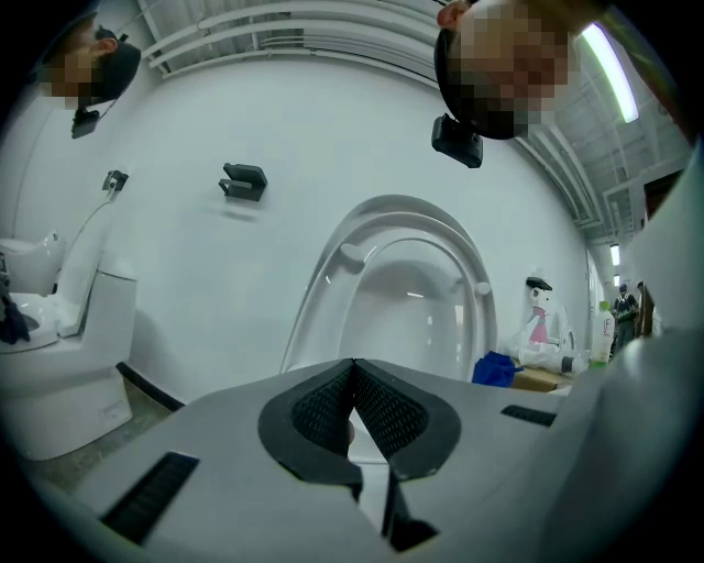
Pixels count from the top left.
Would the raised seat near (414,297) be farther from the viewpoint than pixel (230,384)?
No
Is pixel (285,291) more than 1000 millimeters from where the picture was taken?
No
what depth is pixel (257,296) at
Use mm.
It's roughly 548 millimeters from the lens.
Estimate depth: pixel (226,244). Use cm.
I'd say 55.2 centimeters.
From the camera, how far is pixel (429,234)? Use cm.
Estimated at 29.6 centimeters.
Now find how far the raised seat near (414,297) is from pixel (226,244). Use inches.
The distance is about 26.8 inches.
